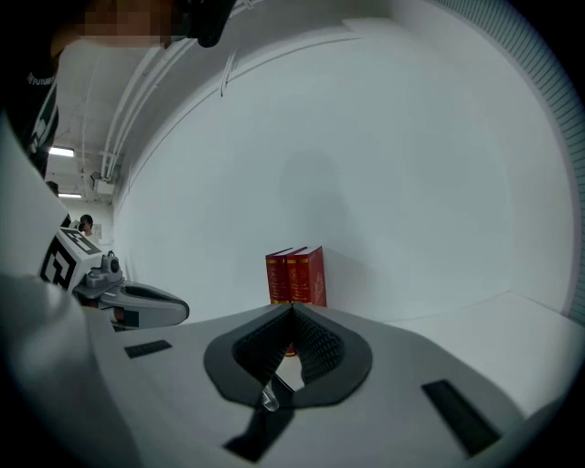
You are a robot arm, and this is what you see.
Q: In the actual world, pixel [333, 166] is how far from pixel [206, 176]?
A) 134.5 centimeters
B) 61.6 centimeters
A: B) 61.6 centimeters
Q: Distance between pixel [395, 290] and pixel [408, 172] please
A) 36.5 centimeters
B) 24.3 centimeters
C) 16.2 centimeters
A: A) 36.5 centimeters
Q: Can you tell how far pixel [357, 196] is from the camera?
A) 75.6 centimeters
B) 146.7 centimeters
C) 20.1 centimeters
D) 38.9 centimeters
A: D) 38.9 centimeters
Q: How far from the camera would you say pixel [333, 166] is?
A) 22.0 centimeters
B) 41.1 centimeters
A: B) 41.1 centimeters
